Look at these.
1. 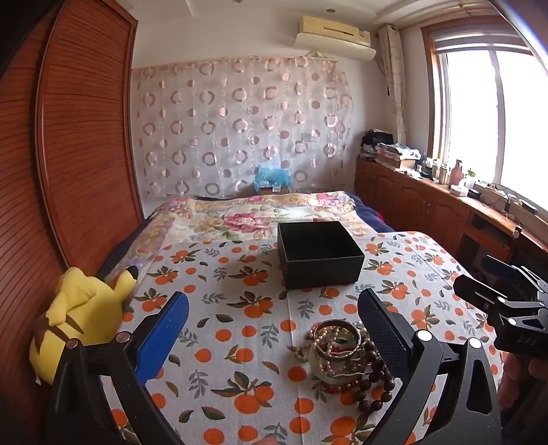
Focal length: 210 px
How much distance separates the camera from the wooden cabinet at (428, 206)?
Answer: 49.5 in
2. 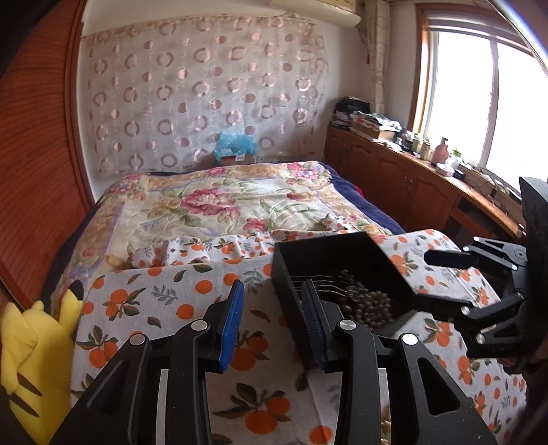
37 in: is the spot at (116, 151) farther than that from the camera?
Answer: yes
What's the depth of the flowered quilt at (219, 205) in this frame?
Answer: 36.9 in
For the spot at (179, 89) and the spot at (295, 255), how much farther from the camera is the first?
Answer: 43.6 in
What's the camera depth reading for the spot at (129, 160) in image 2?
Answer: 59.9 in
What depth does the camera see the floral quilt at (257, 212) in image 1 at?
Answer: 52.4 in
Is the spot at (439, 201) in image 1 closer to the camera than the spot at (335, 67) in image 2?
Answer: yes
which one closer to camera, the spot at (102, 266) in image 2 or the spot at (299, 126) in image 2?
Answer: the spot at (102, 266) in image 2
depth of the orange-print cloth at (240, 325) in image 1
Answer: 10.4 in
